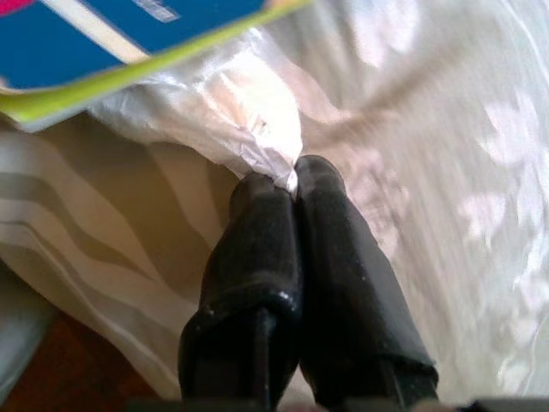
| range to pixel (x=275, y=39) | 4.2 inches |
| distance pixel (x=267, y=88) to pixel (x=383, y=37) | 1.9 inches |
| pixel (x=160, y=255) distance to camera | 4.0 inches |
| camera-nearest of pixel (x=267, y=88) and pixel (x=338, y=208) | pixel (x=338, y=208) |
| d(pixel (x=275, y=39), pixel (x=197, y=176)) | 1.9 inches |
